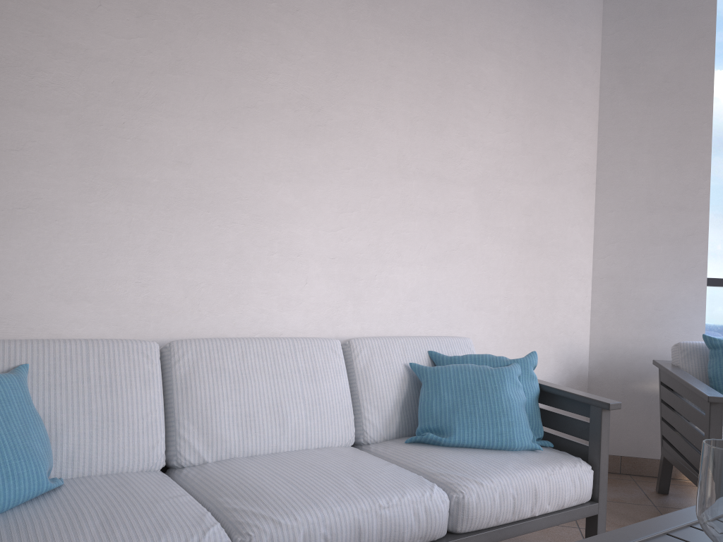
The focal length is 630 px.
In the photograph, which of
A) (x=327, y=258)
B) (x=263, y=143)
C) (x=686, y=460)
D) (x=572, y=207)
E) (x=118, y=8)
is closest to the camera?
(x=118, y=8)

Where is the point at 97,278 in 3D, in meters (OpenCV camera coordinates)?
(-0.85, 0.02, 2.01)

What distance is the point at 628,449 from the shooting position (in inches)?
134

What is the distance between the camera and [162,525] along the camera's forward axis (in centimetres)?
141

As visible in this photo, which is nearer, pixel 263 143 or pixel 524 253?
pixel 263 143

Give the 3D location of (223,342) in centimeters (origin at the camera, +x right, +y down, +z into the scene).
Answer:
(-45, 24, 206)

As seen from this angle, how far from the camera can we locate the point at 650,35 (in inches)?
136

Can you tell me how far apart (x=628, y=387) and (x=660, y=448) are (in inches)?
14.2

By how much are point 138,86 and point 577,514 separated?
6.75 feet

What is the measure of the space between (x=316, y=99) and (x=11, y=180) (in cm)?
113

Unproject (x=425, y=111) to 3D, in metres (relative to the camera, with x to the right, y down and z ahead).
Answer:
(0.28, -0.71, 2.78)

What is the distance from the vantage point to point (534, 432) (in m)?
2.29

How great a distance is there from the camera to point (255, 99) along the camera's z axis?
2.32 metres

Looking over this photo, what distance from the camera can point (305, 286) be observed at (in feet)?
8.03

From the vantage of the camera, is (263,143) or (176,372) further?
(263,143)

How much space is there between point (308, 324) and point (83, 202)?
928mm

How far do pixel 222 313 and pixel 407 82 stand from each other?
1291 mm

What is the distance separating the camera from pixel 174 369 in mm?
1943

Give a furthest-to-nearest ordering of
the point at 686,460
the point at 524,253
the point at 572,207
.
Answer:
1. the point at 572,207
2. the point at 524,253
3. the point at 686,460

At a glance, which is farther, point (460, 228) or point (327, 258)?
point (460, 228)

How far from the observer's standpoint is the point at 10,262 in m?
1.87

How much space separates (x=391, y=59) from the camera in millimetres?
2673

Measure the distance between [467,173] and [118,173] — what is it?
1.57 meters
